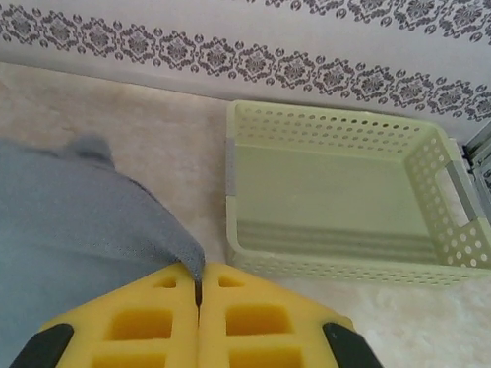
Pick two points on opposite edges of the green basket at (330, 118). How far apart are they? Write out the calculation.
Actual span: about 29.8 cm
Edges: (226, 184), (479, 205)
Span in the image = sqrt((479 - 226)^2 + (205 - 184)^2) = 254 px
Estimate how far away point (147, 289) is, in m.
0.076
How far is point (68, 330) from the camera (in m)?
0.062
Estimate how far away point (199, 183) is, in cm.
52.1
